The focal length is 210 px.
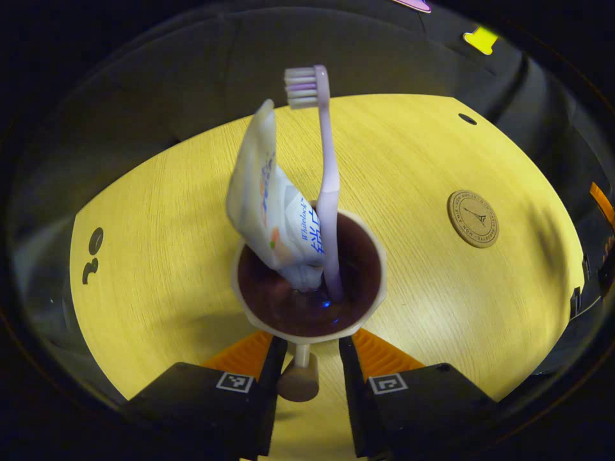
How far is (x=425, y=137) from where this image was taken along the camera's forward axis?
0.270 m

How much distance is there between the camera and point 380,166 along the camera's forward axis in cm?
24.2

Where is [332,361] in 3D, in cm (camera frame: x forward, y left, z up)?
(15.5, -2.2, -13.9)

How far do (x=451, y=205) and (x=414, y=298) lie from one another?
14.5 centimetres

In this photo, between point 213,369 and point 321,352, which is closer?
point 213,369

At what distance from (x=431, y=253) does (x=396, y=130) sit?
0.760 feet

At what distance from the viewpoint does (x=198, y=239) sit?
20.9cm

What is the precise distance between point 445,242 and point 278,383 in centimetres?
22.6

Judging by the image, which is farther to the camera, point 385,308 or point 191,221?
point 191,221

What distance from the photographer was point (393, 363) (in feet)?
0.251

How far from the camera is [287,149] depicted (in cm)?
25.9

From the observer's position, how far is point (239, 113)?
0.271m

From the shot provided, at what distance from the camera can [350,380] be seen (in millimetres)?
72

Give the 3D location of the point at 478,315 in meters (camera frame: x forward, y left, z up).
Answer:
(0.158, -0.202, -0.114)

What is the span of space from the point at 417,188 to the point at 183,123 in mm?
359

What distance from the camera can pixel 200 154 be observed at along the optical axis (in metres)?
0.264

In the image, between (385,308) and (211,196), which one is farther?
(211,196)

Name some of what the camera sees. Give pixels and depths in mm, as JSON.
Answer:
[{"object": "desktop", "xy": [419, 307], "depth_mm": 172}]
